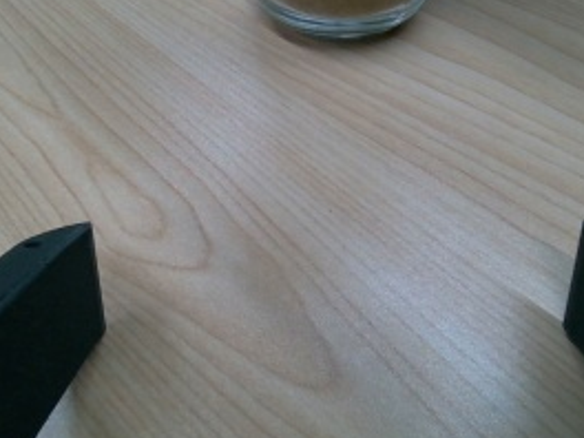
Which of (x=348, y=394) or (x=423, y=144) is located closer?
(x=348, y=394)

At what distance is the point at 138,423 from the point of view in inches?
3.71

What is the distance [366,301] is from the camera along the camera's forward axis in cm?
11.0

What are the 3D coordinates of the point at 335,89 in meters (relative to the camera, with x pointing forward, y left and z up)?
(0.150, -0.014, 0.041)

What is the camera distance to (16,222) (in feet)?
0.396

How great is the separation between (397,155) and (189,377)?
79mm

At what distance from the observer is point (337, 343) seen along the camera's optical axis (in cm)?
10.4

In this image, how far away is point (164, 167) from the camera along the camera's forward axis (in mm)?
132

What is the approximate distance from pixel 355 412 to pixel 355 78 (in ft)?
0.332

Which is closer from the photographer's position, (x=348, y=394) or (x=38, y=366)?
(x=38, y=366)

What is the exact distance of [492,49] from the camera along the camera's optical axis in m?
0.162

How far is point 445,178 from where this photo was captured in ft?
0.426

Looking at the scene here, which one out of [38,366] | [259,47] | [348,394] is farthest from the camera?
[259,47]

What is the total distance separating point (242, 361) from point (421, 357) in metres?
0.038

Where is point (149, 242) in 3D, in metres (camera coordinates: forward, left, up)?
(0.118, 0.035, -0.006)

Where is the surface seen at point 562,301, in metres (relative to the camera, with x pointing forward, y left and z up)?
(0.110, -0.061, -0.019)

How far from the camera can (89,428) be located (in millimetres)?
94

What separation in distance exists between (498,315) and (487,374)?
0.014 meters

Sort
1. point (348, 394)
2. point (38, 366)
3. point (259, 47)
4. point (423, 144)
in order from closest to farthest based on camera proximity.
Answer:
1. point (38, 366)
2. point (348, 394)
3. point (423, 144)
4. point (259, 47)

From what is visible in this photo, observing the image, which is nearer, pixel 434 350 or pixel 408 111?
pixel 434 350

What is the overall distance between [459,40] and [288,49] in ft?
0.194

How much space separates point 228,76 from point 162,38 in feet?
0.104

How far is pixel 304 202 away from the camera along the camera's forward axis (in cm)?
12.5
